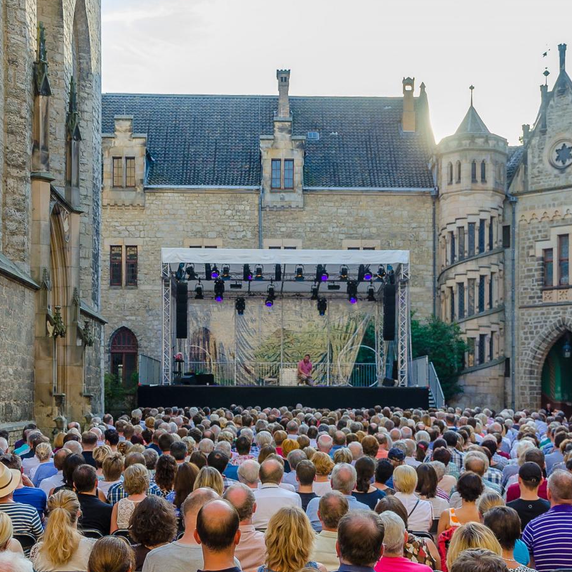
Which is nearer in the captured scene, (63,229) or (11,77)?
(11,77)

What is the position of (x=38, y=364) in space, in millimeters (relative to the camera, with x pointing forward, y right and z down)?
(18260, -4493, 1417)

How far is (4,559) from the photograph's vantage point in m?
3.56

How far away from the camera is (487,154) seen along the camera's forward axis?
34315 millimetres

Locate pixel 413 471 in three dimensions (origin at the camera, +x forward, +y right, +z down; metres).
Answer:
(7.34, 0.93, 1.35)

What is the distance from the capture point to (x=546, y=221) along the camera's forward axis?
3361cm

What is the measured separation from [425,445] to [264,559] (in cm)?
521

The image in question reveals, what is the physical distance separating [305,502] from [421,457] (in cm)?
283

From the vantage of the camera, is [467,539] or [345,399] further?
[345,399]

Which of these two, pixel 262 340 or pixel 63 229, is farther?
pixel 262 340

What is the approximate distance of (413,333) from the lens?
3313 centimetres

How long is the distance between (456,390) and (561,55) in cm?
1175

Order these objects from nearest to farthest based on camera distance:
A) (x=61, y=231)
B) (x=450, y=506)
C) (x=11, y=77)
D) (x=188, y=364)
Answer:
1. (x=450, y=506)
2. (x=11, y=77)
3. (x=61, y=231)
4. (x=188, y=364)

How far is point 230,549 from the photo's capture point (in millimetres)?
4245

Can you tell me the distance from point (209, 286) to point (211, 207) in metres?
7.60

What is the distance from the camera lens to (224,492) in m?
6.33

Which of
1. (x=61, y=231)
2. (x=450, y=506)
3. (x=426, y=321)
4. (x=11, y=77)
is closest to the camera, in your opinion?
(x=450, y=506)

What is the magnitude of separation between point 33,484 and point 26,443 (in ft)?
9.41

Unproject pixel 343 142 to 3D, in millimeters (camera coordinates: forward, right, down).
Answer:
(38779, 2205, -5538)

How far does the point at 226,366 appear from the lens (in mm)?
30656

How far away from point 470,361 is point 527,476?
27404 mm

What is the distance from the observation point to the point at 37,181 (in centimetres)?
1829

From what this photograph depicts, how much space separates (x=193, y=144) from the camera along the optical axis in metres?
38.2
